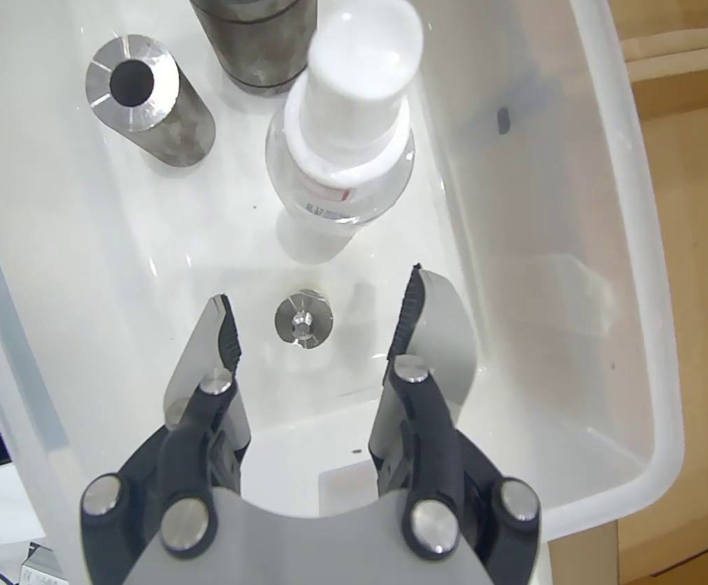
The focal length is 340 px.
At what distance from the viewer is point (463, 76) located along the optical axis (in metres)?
0.144

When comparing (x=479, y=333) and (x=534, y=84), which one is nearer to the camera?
(x=534, y=84)

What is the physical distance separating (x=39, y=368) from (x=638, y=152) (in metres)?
0.286

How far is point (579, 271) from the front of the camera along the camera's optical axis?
0.117m

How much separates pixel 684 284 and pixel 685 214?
1.64 inches

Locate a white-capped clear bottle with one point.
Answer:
(351, 150)

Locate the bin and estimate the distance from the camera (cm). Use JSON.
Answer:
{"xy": [585, 331], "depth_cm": 12.2}

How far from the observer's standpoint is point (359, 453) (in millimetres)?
195

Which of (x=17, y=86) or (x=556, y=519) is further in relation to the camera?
(x=17, y=86)

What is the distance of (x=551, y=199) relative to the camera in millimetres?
119

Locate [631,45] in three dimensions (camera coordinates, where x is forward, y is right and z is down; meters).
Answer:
(0.119, 0.102, -0.090)

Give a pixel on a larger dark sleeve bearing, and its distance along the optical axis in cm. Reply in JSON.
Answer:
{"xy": [250, 12], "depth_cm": 10.9}

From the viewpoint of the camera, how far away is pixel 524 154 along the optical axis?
125 mm

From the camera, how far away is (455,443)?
0.074 m

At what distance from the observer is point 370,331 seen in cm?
18.9

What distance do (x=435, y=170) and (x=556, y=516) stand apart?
159 mm

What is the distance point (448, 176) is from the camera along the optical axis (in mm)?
180

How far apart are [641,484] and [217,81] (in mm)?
246

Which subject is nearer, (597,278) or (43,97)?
(597,278)

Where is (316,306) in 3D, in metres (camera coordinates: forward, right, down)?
(0.174, -0.021, 0.007)
